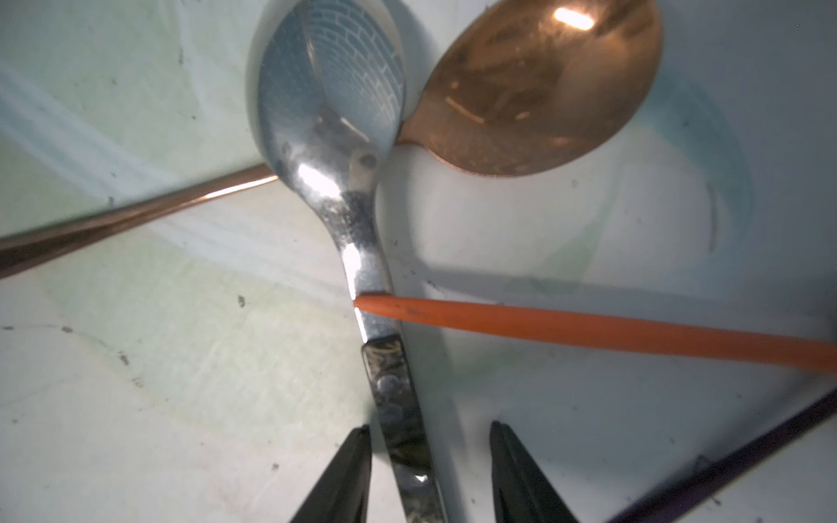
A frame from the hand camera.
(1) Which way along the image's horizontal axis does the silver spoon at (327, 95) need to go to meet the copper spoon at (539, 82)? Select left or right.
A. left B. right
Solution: B
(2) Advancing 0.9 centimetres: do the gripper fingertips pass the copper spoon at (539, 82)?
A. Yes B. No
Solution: B
